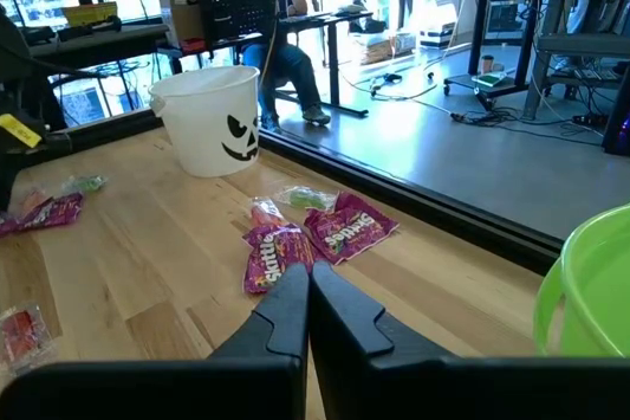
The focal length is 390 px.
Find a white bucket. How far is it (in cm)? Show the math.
Location: (205, 98)
Edge pixels: (166, 128), (255, 116)
Size in the image = sqrt((255 - 166)**2 + (128 - 116)**2) = 90 px
Real size ~ 11.4 cm
Depth = focal length * real size / size in the image = 390 * 11.4 / 90 = 49.4 cm
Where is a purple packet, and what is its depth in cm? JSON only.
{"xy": [346, 230], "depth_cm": 36.3}
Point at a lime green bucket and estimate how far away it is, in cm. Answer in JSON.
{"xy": [596, 273], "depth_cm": 16.5}
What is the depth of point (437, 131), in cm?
286.3
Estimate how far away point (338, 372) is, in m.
0.074
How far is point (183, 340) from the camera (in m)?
0.282
